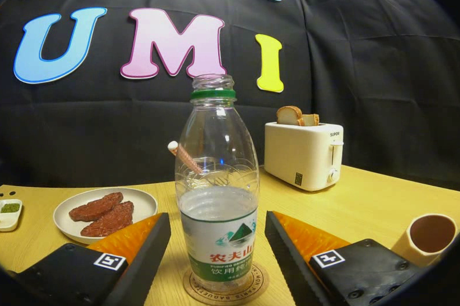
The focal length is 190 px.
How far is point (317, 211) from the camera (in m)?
0.30
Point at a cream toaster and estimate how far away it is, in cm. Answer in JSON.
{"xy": [304, 154], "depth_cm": 37.8}
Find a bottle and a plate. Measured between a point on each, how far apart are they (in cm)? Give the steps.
Bottle: pixel (217, 183), depth ≈ 11.7 cm
Plate: pixel (143, 201), depth ≈ 32.9 cm
Offset across the image ≈ 18.5 cm
Depth offset = 32.9 - 11.7 = 21.2 cm
Distance = √(offset across the image² + depth offset²) = √(18.5² + 21.2²) = 28.1 cm
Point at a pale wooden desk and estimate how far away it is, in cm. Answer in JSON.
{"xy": [354, 206], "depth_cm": 29.2}
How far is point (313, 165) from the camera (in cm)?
36.7
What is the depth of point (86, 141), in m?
0.42
